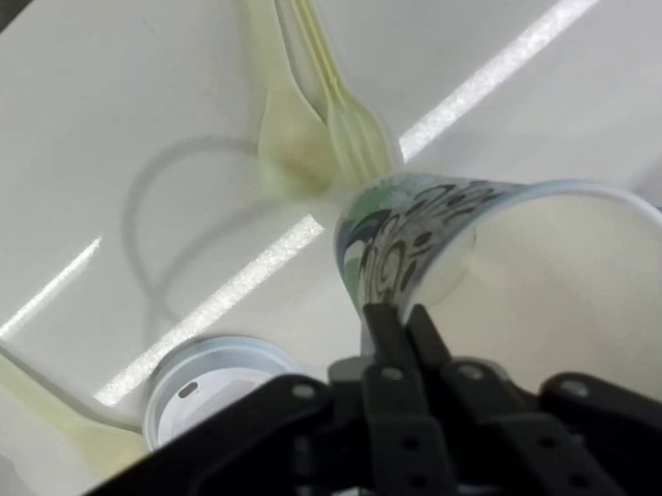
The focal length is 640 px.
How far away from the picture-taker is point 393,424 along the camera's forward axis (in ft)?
0.338

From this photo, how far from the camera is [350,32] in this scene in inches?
11.50

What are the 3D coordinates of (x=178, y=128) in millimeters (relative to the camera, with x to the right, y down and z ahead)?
(-71, -56, 292)

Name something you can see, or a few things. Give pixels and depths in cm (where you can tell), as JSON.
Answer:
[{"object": "loose lid", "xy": [219, 393]}, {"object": "cup", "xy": [556, 288], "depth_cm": 22.0}]

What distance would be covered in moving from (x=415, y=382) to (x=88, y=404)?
10.25 inches

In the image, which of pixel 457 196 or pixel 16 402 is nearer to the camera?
pixel 457 196

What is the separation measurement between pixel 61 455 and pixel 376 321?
26.1 cm

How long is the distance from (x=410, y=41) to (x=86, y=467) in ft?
0.925

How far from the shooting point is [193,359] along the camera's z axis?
12.67 inches

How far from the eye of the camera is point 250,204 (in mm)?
311

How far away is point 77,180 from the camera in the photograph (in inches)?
11.51

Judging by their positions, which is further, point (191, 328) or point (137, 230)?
point (191, 328)

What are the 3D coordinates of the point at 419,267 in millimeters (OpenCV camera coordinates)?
(22, 5, 164)

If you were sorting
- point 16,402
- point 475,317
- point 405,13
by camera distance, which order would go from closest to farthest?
point 475,317
point 405,13
point 16,402

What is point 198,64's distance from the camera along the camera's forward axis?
0.934ft

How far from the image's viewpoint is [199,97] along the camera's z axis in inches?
11.39

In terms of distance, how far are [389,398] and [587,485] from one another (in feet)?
0.124

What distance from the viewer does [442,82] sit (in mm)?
307
